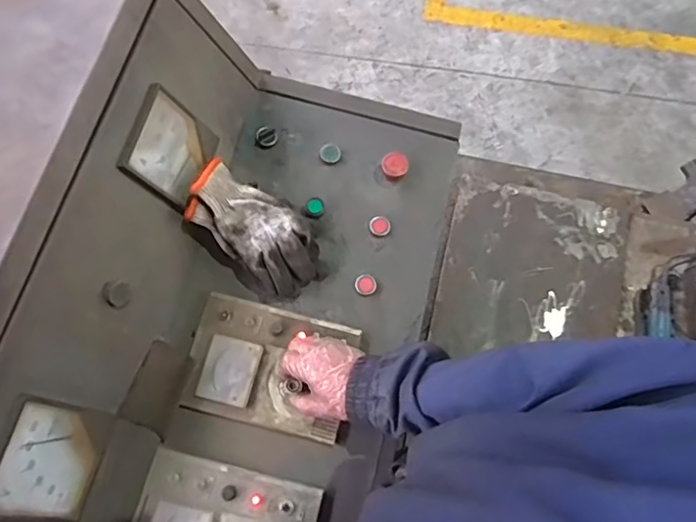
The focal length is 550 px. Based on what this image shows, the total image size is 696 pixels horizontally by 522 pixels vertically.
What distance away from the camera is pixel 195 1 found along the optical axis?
29.31 inches

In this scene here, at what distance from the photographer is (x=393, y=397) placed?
0.583 m

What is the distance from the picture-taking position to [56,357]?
0.577m

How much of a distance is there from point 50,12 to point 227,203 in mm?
292

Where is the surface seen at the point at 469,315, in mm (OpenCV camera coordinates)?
(342, 152, 1548)

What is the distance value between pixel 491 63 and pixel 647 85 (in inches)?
26.81

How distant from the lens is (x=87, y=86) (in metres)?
0.592

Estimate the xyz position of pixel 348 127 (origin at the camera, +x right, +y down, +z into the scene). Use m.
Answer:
(0.001, -0.208, 0.860)

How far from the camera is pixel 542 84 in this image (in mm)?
2529

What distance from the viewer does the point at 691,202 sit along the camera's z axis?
1.697m

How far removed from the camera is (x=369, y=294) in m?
0.771

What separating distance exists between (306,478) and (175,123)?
472 mm

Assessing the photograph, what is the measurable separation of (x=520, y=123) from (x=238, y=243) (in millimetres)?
2079

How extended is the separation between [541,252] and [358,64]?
1.571 m

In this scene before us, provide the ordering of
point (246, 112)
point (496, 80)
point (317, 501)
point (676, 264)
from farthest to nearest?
point (496, 80) → point (676, 264) → point (246, 112) → point (317, 501)

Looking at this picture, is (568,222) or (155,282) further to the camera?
(568,222)

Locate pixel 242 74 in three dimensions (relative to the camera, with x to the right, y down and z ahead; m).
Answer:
(-0.159, -0.281, 0.832)

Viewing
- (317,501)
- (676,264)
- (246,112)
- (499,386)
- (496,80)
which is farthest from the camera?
(496,80)

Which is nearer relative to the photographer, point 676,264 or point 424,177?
point 424,177

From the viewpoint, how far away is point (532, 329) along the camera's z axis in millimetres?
1513

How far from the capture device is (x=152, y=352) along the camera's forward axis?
68.5cm

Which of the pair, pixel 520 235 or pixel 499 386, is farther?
pixel 520 235

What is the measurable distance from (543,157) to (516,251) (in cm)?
94.0
